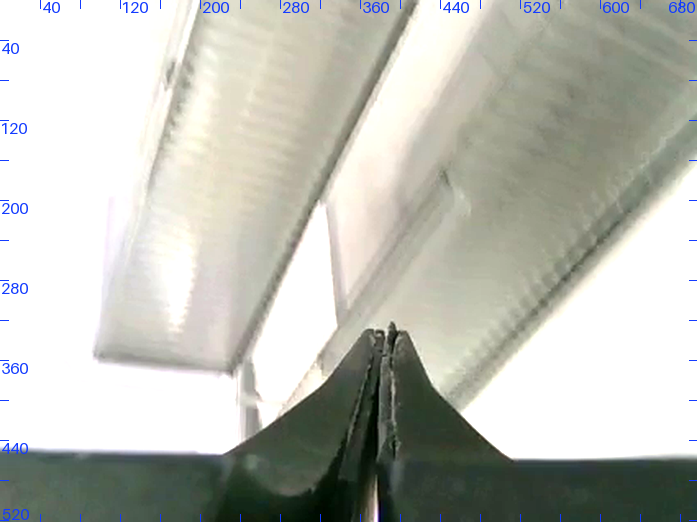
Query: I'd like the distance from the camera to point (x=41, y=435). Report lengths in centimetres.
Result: Maybe 73.5 cm.
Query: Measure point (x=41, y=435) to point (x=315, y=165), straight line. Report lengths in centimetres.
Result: Roughly 66.6 cm.
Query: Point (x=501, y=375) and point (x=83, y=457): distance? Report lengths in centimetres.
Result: About 25.6 cm, straight-line.
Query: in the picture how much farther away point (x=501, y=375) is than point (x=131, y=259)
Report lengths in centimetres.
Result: Roughly 6.1 cm farther from the camera.
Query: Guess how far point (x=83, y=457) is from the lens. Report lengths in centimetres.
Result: I'd say 3.5 cm.
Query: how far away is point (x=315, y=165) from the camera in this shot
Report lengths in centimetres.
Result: Looks like 19.8 cm.
